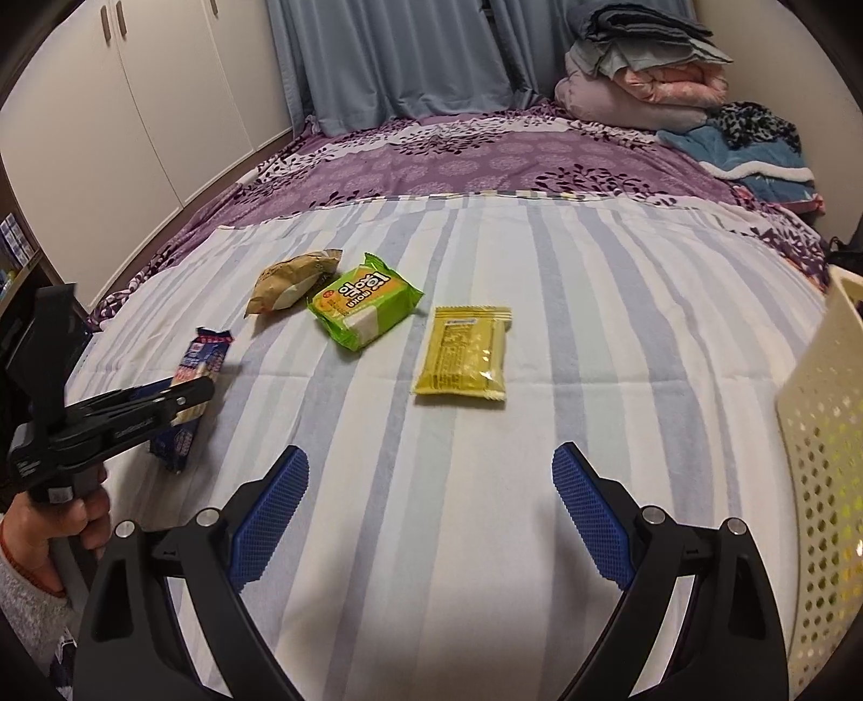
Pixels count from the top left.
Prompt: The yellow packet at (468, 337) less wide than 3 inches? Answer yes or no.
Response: yes

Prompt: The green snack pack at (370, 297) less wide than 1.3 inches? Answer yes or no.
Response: no

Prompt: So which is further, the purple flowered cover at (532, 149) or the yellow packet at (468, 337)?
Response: the purple flowered cover

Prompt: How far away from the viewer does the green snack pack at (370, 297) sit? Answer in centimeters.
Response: 23.4 centimeters

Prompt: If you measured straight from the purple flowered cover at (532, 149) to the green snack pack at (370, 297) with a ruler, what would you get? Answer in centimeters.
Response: 75.2 centimeters

